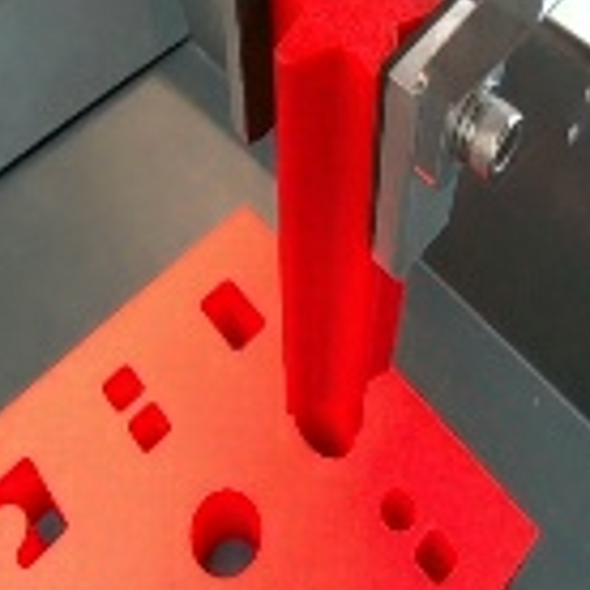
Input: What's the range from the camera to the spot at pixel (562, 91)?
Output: About 33.9 centimetres.
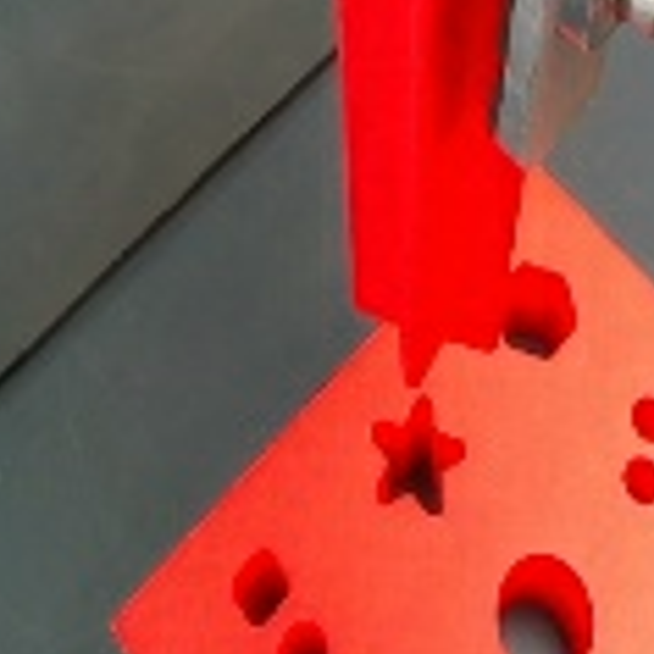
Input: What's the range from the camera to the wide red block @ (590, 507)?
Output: About 33.3 centimetres.
